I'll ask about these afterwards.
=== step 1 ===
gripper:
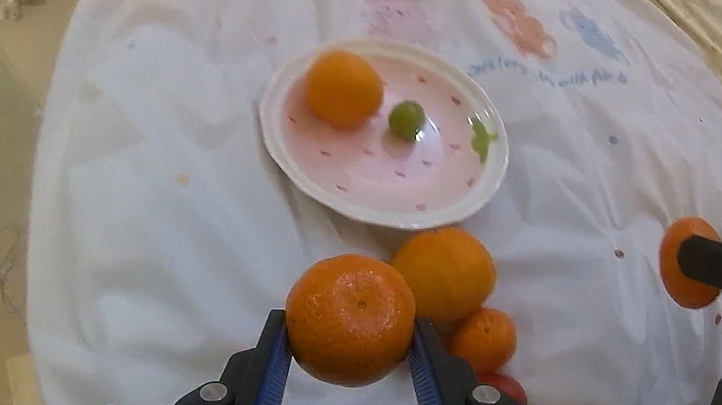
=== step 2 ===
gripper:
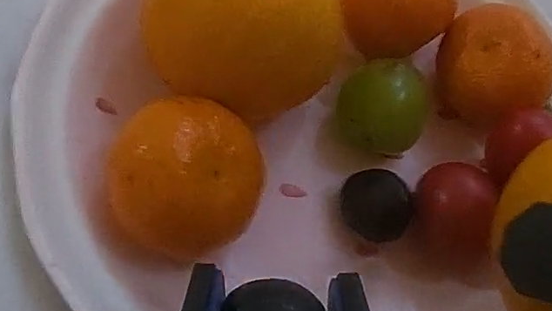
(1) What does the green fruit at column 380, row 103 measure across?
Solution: Width-wise, the green fruit at column 380, row 103 comes in at 31 millimetres.
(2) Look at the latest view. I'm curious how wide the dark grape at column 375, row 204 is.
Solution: The dark grape at column 375, row 204 measures 23 millimetres across.
